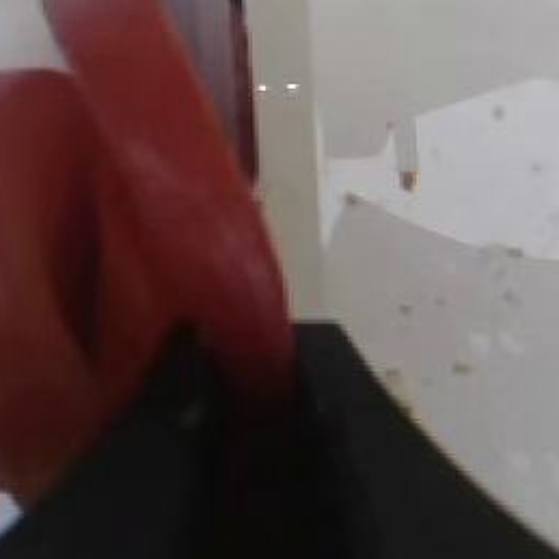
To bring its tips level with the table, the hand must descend 5 cm.
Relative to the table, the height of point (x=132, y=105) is 5 cm.
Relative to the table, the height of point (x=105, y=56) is 4 cm.
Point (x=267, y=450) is 6 cm above the table.
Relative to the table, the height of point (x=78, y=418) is 5 cm.
